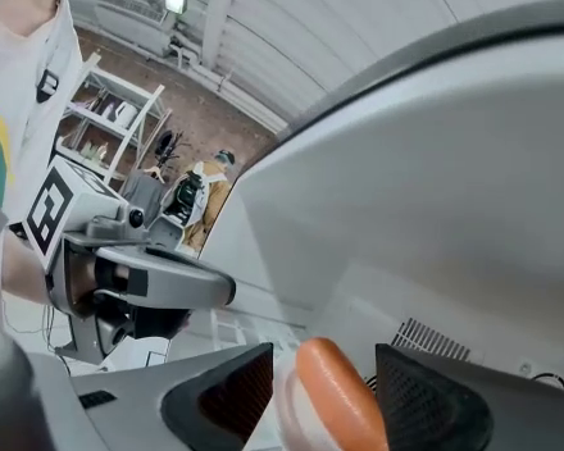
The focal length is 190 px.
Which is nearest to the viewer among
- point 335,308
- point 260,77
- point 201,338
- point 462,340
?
point 462,340

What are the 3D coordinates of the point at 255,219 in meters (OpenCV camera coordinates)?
(-0.031, -0.007, 0.232)

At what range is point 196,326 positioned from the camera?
0.729ft

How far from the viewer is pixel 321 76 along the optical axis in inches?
73.22

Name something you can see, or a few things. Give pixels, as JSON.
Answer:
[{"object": "sausage", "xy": [340, 406]}]

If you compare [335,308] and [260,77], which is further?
[260,77]

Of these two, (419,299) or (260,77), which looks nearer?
(419,299)

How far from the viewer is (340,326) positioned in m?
0.242

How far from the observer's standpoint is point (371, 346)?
0.189 metres

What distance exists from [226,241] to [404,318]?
225 mm

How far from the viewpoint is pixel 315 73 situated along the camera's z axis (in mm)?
1865

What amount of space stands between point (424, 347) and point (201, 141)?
300.7 centimetres

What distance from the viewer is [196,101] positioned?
243.0cm

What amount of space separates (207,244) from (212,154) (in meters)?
2.771

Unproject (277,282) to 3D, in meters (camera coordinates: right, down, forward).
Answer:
(-0.007, 0.075, 0.252)

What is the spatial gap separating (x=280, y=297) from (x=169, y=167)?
105.91 inches

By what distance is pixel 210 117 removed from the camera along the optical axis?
8.400 feet

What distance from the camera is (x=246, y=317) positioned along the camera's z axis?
243 mm
